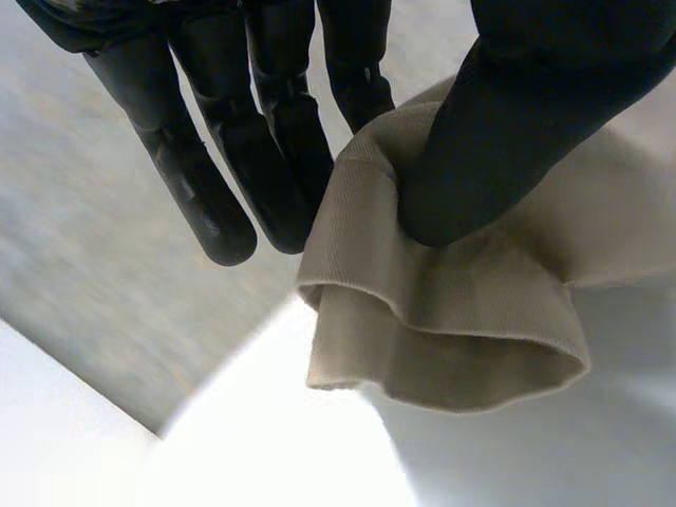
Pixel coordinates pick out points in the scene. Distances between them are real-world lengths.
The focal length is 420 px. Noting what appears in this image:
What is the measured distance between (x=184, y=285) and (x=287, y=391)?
325mm

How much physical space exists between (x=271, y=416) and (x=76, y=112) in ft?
1.665

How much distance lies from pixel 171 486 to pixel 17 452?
0.179 m

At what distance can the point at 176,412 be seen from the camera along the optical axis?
66.7cm

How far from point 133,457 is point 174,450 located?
3.83 inches

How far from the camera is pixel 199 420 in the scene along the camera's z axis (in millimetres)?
542

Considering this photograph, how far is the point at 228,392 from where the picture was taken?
536 mm

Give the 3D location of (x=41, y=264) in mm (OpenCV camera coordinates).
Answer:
(-435, 11, 601)

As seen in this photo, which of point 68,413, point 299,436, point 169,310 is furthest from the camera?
point 169,310

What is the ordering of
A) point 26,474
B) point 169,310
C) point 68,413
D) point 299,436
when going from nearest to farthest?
1. point 299,436
2. point 26,474
3. point 68,413
4. point 169,310

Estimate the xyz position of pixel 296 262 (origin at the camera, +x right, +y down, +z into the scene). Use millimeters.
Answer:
(-69, 9, 668)

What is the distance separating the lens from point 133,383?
0.651 metres

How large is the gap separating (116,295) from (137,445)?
8.82 inches

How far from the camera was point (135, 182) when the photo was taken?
0.607 m

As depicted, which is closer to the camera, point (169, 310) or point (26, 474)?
point (26, 474)

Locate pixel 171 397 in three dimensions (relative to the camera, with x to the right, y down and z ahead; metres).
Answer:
(-0.270, 0.227, 0.665)

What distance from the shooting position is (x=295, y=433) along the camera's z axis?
1.059 feet

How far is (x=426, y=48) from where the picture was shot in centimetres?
65.6

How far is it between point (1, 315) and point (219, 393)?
0.347m

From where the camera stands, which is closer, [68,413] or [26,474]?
[26,474]

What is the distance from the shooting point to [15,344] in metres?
0.577

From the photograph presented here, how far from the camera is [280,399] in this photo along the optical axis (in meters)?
0.395

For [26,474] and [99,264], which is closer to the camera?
[26,474]
